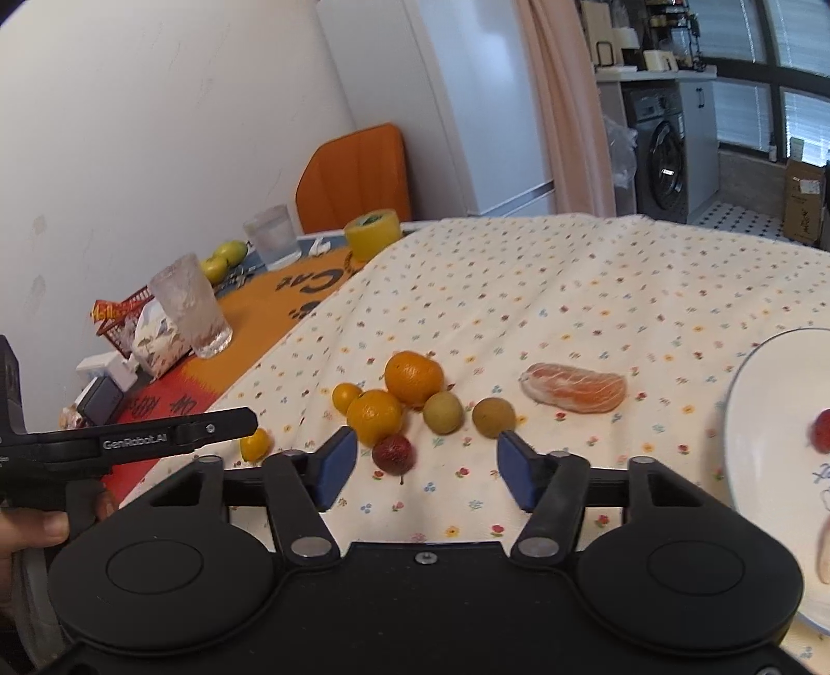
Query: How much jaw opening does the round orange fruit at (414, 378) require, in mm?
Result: roughly 41 millimetres
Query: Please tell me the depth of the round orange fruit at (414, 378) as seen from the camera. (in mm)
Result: roughly 264 millimetres
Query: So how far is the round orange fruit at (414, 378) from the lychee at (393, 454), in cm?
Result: roughly 5.6 centimetres
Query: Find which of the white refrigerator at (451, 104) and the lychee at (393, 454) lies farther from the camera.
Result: the white refrigerator
